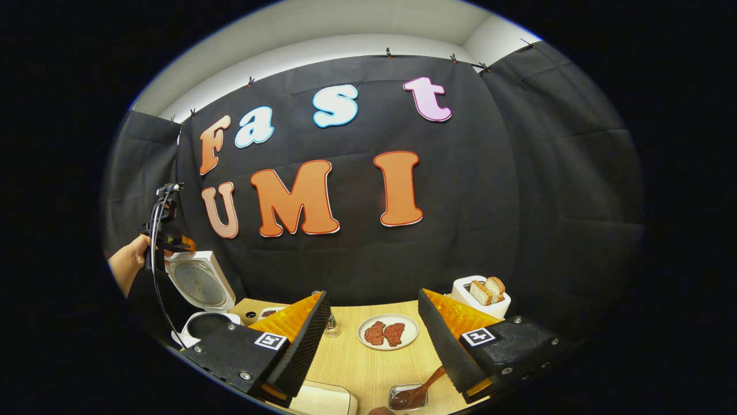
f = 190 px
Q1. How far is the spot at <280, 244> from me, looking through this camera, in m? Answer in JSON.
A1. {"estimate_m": 0.695}

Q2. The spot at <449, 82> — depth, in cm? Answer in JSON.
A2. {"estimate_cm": 60.3}

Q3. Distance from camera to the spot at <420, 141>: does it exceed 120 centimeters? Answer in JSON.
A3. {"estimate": false}

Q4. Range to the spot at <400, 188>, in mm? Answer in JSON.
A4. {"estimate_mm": 652}

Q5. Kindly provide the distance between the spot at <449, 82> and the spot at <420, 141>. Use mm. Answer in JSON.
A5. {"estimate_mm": 434}

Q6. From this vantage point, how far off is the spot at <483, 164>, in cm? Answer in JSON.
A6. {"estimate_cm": 62.8}

